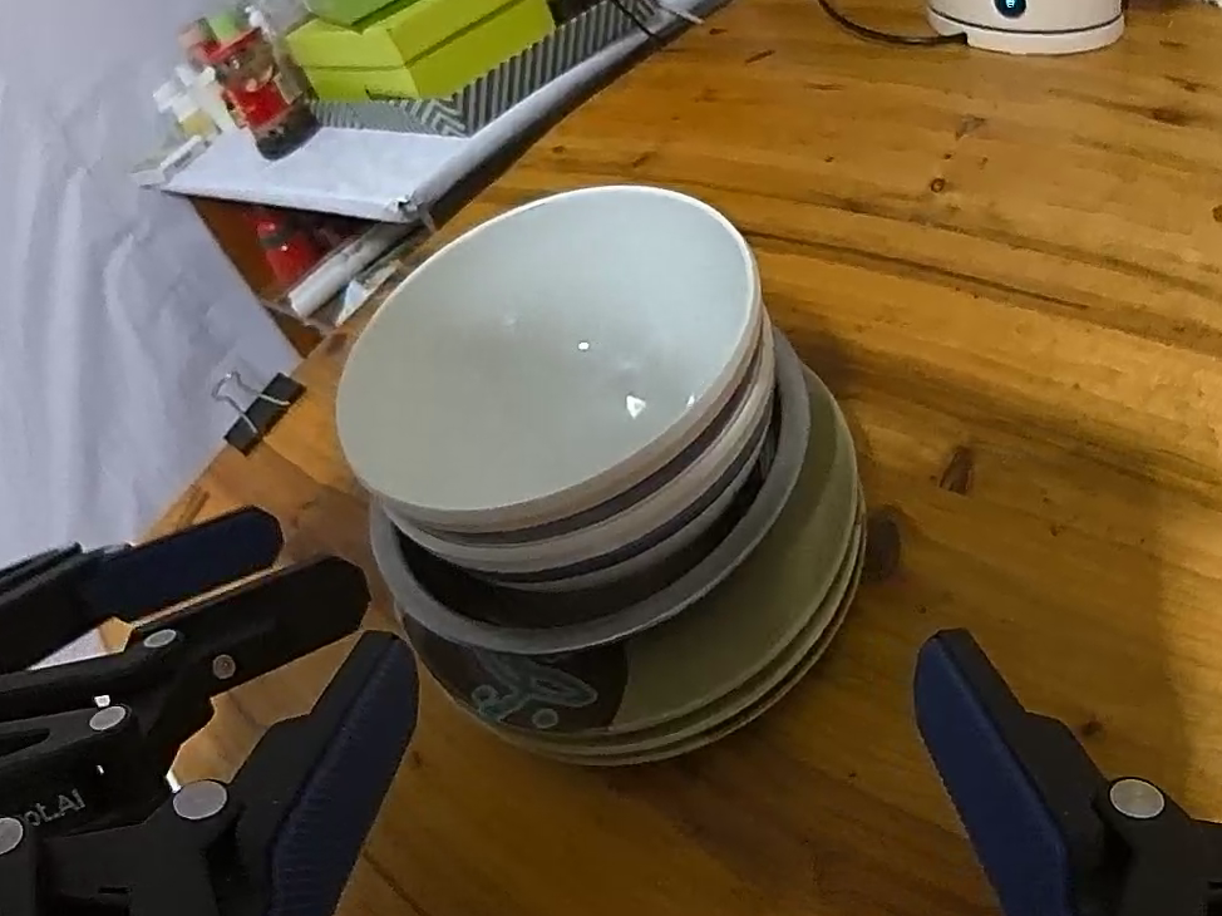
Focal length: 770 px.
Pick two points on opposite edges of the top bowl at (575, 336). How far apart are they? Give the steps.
Actual span ≈ 10.8 cm
Opposite edges: (347, 460), (752, 257)
Apparent span = √((752 - 347)² + (460 - 257)²) = 453 px
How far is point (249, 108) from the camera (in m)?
0.642
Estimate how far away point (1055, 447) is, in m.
0.233
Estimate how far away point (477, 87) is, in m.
0.524
